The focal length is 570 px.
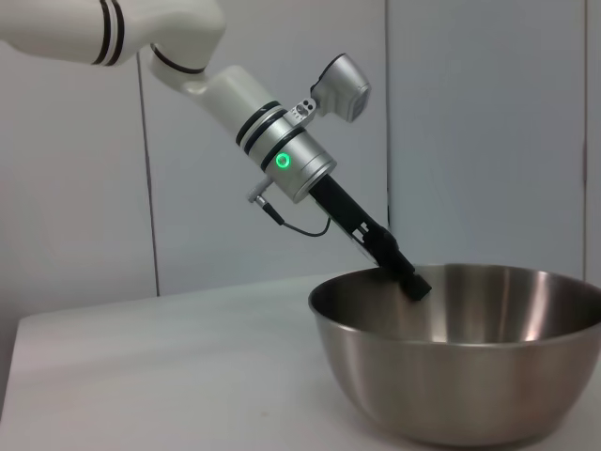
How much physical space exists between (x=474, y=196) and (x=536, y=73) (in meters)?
0.187

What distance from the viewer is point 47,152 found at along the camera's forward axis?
2.499 ft

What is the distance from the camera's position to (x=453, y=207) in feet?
2.761

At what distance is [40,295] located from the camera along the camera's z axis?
0.783 m

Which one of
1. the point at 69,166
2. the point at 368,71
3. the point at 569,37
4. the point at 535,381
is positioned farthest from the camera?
the point at 368,71

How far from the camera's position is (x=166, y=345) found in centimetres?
63.1

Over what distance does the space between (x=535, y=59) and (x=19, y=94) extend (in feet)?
2.111

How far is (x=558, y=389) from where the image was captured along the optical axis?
357mm

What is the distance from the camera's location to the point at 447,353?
345 mm

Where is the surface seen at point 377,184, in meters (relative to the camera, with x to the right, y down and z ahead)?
(0.121, -0.072, 0.965)

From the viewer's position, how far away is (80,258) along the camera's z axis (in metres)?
0.797

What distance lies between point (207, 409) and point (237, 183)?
1.502ft

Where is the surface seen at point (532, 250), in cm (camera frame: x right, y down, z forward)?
(28.4, 3.0, 72.0)

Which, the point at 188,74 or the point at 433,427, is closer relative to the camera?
the point at 433,427

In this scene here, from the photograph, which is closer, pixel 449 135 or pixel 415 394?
pixel 415 394

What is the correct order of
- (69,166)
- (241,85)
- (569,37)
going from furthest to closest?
1. (69,166)
2. (569,37)
3. (241,85)

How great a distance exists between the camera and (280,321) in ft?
2.311

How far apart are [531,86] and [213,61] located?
1.419 ft

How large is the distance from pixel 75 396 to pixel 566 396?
392 millimetres

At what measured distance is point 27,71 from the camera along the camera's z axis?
739 mm

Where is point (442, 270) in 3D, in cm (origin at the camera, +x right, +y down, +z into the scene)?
(12.4, 3.9, 51.8)

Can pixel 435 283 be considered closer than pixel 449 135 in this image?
Yes

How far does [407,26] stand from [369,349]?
0.647 metres
